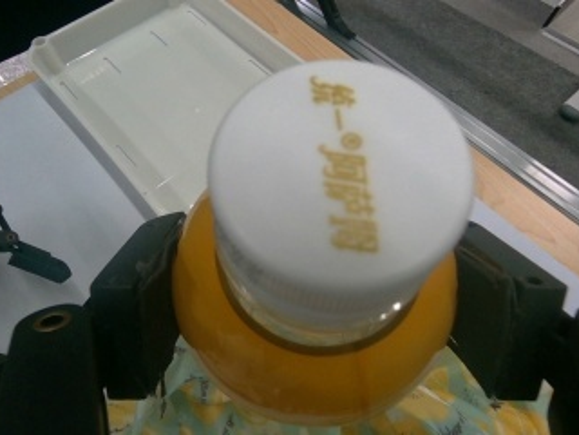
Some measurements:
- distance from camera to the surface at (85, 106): 40.5 cm
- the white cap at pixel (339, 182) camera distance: 5.0 cm
